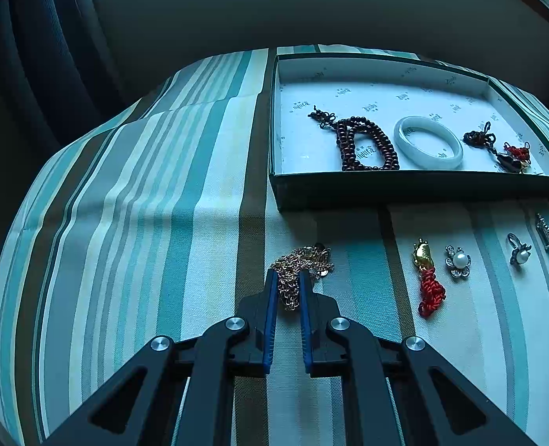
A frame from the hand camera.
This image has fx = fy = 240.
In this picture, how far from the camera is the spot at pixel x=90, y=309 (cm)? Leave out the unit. 13.4
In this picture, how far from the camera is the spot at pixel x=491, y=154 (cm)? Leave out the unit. 16.8
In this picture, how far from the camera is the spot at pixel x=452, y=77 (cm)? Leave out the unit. 22.6
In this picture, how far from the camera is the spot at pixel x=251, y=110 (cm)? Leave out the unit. 23.5
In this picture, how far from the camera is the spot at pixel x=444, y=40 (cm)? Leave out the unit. 46.3
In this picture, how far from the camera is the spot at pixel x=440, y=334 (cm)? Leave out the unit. 10.2
